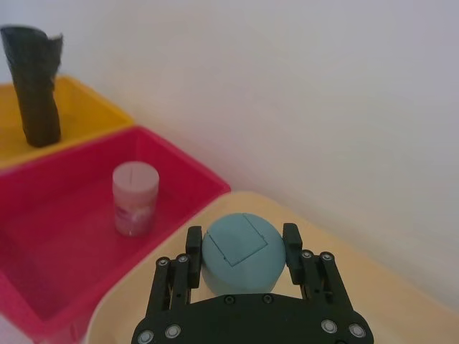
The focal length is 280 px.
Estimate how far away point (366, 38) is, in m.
0.280
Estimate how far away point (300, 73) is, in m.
0.330
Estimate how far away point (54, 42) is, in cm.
33.7
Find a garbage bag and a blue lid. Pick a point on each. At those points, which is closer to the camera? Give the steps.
Garbage bag: at (32, 54), depth ≈ 32.3 cm
Blue lid: at (242, 246), depth ≈ 15.7 cm
Compare the depths: 15.7 < 32.3
Answer: blue lid
